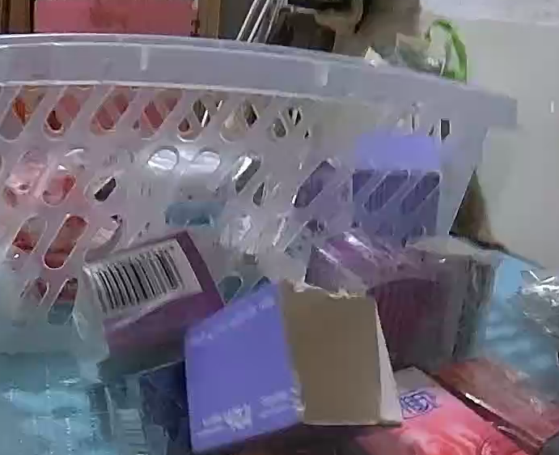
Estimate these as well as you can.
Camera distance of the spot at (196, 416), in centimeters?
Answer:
14.8 cm
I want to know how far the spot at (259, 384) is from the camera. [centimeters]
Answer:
13.9 cm
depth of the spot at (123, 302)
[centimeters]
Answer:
17.6 cm
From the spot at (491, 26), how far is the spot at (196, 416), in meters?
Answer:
1.082 m
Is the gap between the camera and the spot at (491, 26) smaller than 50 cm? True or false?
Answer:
False
